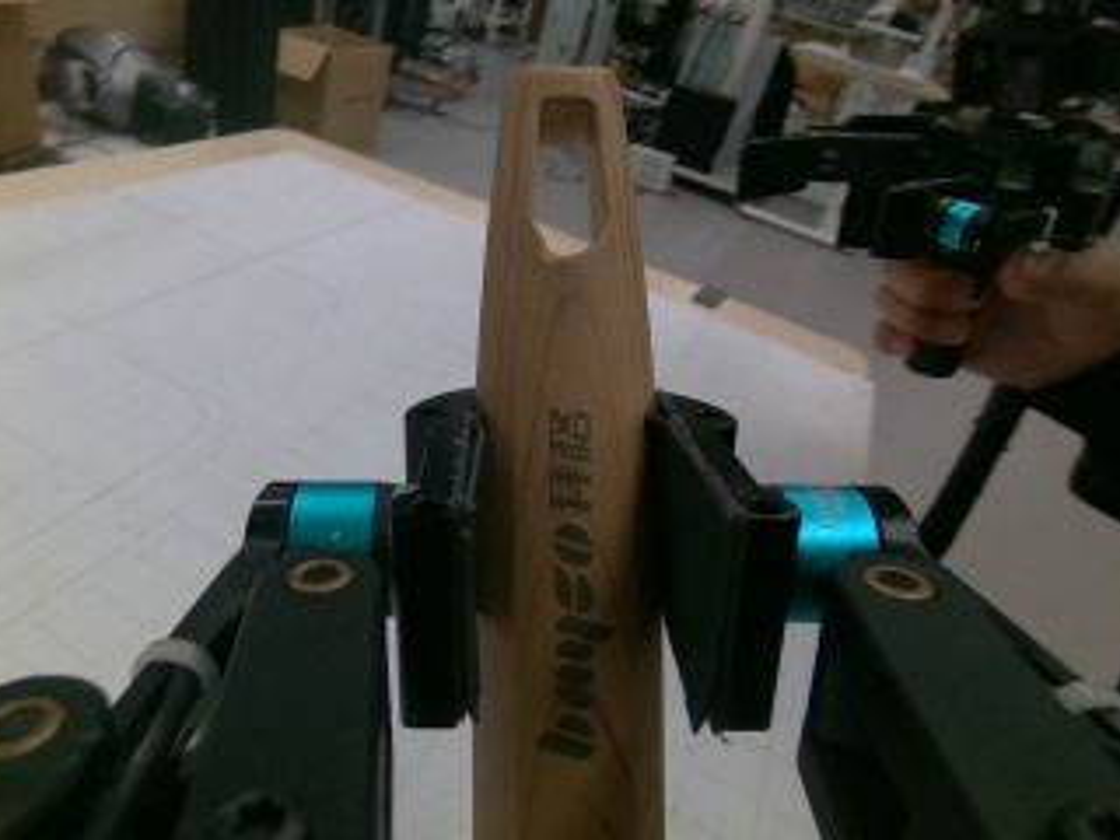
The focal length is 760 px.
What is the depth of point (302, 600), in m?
0.066
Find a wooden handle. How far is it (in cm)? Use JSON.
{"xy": [565, 351], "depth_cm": 8.5}
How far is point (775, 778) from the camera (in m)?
0.244
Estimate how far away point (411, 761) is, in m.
0.221
